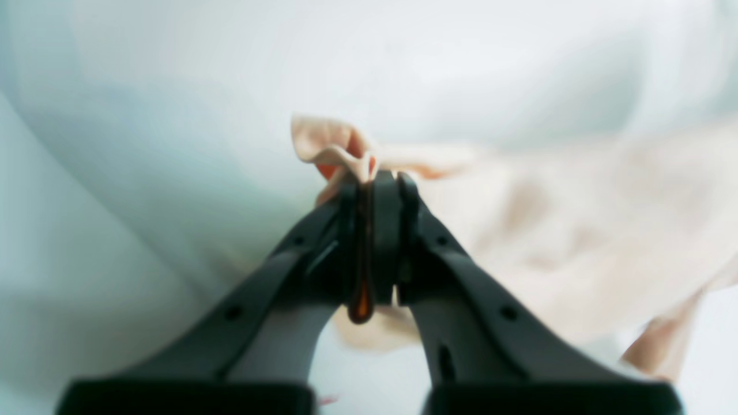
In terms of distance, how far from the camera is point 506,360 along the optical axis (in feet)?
0.177

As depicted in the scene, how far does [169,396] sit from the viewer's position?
0.040m

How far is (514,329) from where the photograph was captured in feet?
0.197

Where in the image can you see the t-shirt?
(577,231)

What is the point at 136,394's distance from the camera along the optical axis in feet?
0.131

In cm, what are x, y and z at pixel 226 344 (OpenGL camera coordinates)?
(-2.7, -2.4, -5.6)

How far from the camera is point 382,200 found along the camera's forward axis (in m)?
0.100

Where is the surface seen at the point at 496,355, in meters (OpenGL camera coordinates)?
(0.022, -0.026, -0.056)

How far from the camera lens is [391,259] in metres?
0.098

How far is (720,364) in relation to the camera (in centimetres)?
43.0

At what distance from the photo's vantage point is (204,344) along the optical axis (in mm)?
57
